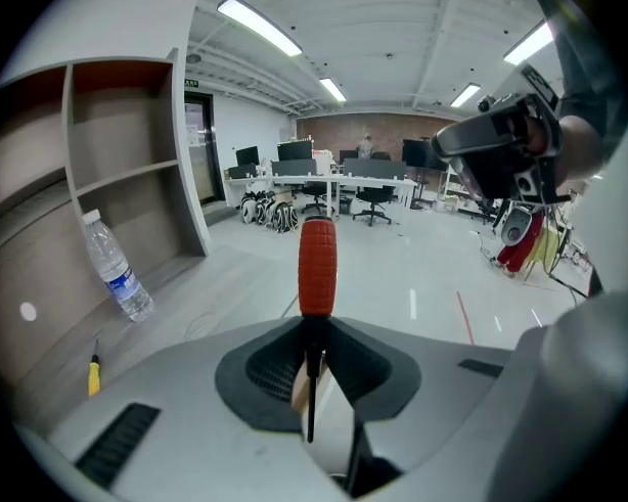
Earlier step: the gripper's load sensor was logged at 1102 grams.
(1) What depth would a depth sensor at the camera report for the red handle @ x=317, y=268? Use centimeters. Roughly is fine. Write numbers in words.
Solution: ten centimetres
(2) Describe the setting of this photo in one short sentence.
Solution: It is an indoor office or workshop space with desks, monitors and chairs.
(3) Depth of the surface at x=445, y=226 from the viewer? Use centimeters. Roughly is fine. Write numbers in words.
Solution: two hundred forty-eight centimetres
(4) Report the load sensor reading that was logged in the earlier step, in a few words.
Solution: 1102 grams
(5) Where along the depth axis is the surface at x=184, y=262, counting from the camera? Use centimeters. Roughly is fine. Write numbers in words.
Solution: thirty-nine centimetres
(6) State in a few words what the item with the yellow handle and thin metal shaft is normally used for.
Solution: turning screws
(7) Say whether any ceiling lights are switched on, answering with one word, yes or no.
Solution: Yes
